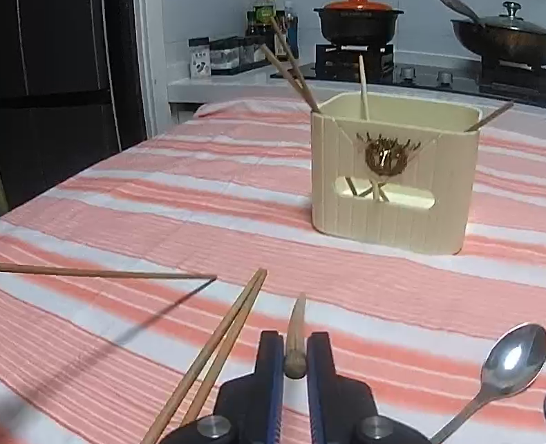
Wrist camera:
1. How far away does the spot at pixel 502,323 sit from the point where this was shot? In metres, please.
0.295 metres
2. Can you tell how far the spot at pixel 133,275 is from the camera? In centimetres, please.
37.8 centimetres
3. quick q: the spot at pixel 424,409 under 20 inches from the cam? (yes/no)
Yes
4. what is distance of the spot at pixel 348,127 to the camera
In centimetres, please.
37.3 centimetres
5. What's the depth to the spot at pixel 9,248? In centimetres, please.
43.5 centimetres
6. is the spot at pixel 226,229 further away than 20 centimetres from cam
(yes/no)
Yes
